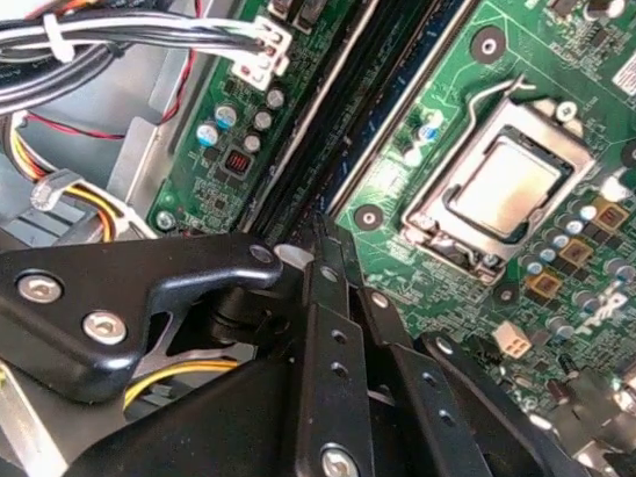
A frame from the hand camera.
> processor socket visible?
yes
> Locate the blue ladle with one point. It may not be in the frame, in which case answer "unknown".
unknown
